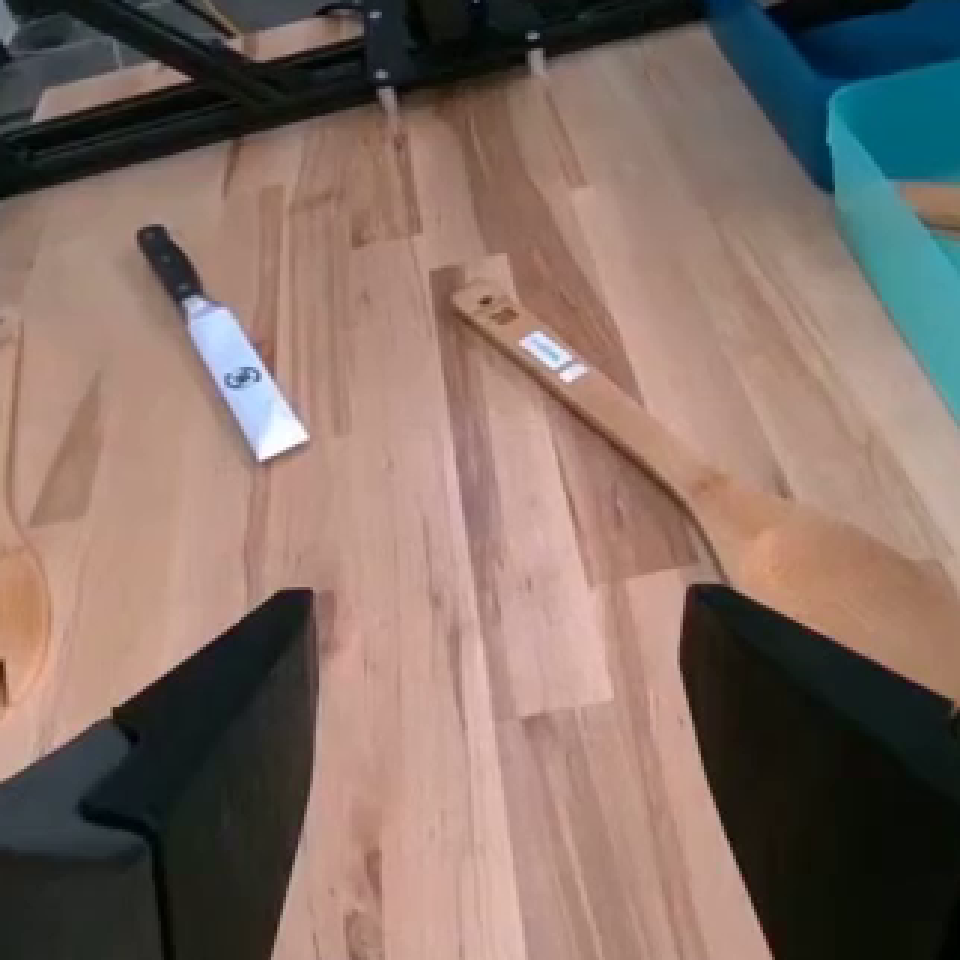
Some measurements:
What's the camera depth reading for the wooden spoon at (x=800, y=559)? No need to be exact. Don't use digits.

three hundred fifty-five millimetres

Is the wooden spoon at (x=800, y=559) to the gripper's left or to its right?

right

